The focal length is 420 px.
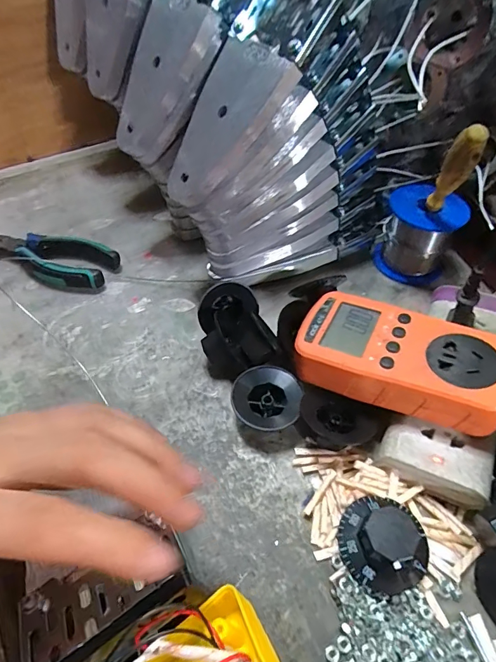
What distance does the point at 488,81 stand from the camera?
351 millimetres

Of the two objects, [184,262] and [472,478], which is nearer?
[472,478]

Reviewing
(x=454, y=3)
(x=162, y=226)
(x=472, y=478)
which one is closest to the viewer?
(x=472, y=478)

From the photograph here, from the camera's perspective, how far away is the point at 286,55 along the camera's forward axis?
265mm

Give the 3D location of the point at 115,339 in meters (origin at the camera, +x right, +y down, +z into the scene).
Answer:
(-0.107, 0.007, 0.337)

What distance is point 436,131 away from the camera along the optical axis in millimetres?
386

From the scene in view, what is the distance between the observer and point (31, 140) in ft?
1.68

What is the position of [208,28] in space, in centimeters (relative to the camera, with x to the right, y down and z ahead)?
(-2.9, -21.7, 29.9)

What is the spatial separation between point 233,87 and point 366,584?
31.9 centimetres

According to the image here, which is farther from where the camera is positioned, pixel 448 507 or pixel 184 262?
pixel 184 262

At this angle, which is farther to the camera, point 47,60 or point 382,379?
point 47,60

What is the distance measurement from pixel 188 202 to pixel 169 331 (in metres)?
0.10

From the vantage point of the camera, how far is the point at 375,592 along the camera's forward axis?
220mm

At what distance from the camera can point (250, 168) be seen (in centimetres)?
29.7

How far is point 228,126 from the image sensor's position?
0.937 feet

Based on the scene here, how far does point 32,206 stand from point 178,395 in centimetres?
29.6

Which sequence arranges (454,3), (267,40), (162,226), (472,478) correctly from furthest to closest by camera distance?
(162,226)
(454,3)
(267,40)
(472,478)

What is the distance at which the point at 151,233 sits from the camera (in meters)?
0.43

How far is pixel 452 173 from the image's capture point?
0.980 ft

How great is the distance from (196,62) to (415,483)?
1.087 feet

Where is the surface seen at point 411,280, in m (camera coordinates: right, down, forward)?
(0.153, -0.047, 0.388)

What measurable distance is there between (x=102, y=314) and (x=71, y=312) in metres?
0.03

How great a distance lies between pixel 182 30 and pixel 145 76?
0.05m
